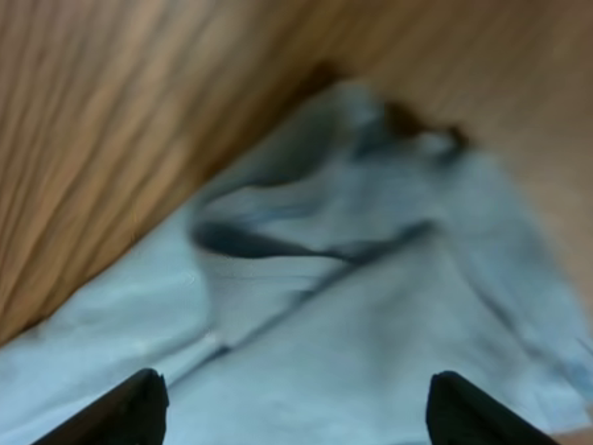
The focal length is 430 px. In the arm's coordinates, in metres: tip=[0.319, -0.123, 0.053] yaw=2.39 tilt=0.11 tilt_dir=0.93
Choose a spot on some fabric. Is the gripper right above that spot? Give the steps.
Fabric: at (348, 275)
Spot straight below the gripper: (294, 246)
Gap right in the image ~ 0.019 m
Gap up in the image ~ -0.011 m
Image right, in the arm's axes = (cos(yaw), sin(yaw)) = (cos(2.39), sin(2.39)) = (-0.731, 0.683)
Image up, in the arm's axes = (-sin(yaw), cos(yaw)) = (-0.683, -0.731)
Move = gap right * image right + gap up * image up = 0.019 * (-0.731, 0.683) + (-0.011) * (-0.683, -0.731) = (-0.006, 0.021) m
Goal = tip + move = (0.319, -0.123) + (-0.006, 0.021) = (0.313, -0.102) m
Length of the move = sqrt((-0.006)**2 + 0.021**2) = 0.022 m
Lined up (within 0.02 m)? 0.022 >= 0.02, so no
